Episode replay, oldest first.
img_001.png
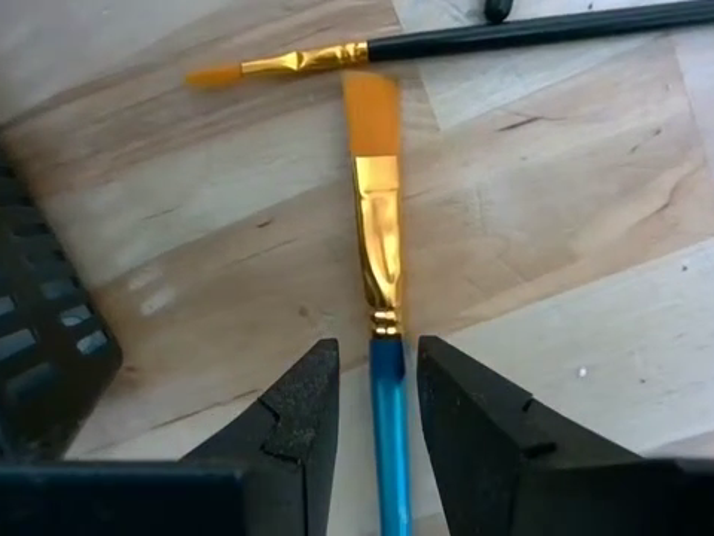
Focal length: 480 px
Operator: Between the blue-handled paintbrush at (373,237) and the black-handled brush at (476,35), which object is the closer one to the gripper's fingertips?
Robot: the blue-handled paintbrush
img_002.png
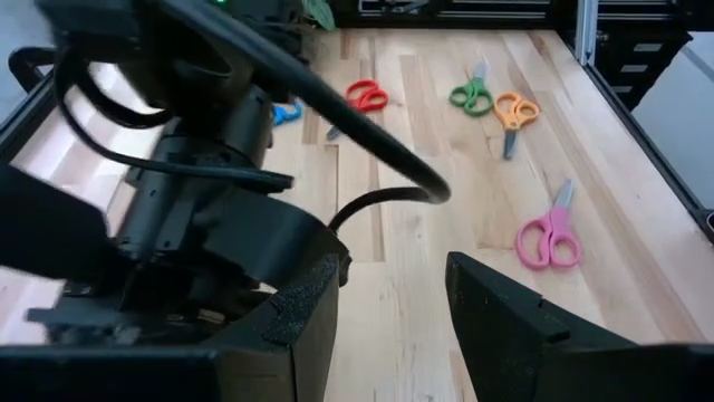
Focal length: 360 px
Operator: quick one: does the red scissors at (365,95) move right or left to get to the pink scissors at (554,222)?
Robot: right
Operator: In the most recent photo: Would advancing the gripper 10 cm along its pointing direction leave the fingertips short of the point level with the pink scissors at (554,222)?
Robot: yep
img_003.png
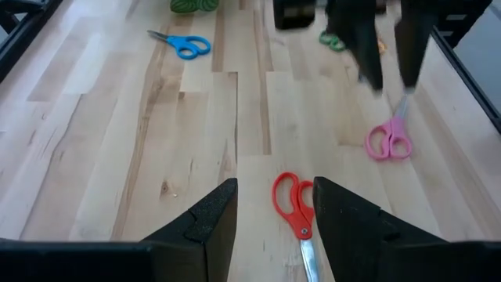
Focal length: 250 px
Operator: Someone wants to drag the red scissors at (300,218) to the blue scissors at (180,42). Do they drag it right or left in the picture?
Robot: left
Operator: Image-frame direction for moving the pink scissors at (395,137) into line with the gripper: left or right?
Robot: left
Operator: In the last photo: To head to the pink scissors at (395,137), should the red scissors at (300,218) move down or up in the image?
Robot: up
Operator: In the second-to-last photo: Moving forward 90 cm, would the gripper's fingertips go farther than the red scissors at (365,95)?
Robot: yep
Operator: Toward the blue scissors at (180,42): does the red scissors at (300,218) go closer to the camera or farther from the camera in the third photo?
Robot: farther
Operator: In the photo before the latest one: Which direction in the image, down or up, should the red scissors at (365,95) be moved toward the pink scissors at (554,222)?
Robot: down
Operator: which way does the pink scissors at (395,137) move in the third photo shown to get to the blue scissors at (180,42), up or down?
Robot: up
